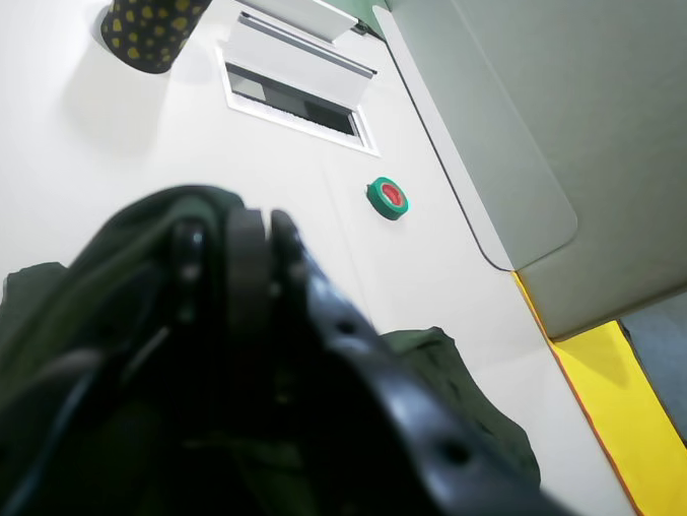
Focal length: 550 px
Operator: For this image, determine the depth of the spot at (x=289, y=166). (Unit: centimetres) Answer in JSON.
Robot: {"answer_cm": 60.5}
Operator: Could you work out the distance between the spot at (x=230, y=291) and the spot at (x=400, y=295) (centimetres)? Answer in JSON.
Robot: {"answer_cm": 52.5}
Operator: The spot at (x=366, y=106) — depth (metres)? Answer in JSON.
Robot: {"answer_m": 0.800}
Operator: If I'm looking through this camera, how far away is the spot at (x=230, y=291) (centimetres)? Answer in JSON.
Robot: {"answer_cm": 9.7}
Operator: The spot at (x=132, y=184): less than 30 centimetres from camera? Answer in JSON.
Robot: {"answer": false}
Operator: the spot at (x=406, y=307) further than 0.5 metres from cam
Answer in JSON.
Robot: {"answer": true}
